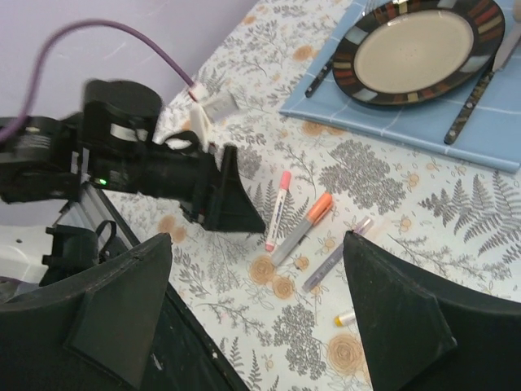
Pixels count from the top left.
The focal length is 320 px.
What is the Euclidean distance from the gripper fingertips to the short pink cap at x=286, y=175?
341 millimetres
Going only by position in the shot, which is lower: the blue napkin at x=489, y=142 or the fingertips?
the fingertips
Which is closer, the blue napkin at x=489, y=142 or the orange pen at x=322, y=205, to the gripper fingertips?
the orange pen
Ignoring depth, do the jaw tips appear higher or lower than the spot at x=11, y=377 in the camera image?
higher
